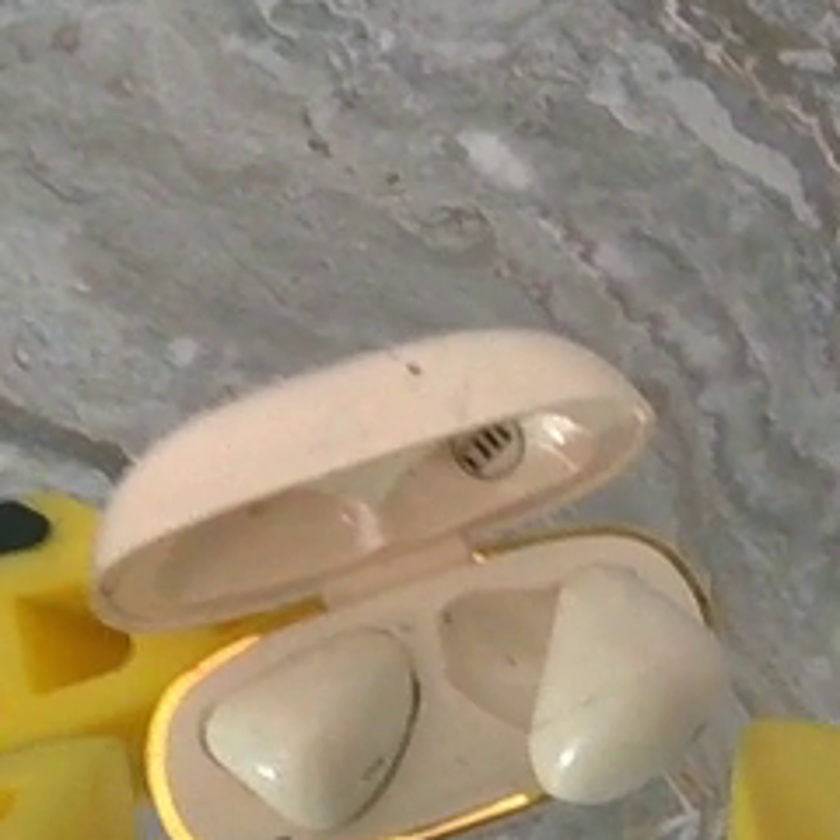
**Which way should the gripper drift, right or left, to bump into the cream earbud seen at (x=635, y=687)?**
Right

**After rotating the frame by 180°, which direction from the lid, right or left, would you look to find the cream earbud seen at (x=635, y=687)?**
Left

